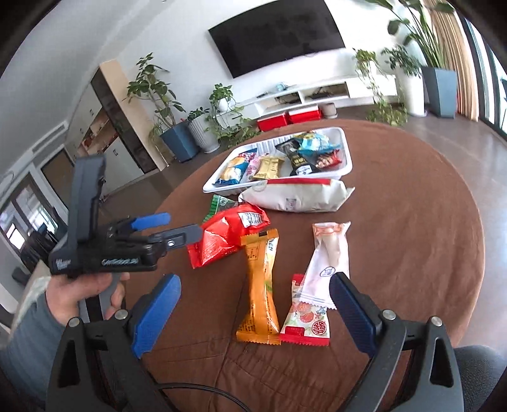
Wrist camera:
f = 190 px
Prompt: camera to the green packet at 221,203 distance pls
Response: 32.6 cm.

Prompt: Could you check which is nearer to the camera, the orange snack bar at 259,326 or the white tray at 335,133?
Response: The orange snack bar.

Prompt: How wide do my fingers need to spread to hold the big white bag at 294,193?
Response: 4.7 cm.

Prompt: Could you check which is nearer to the camera, the big white bag at 294,193 or the pale long packet at 330,258?
Response: The pale long packet.

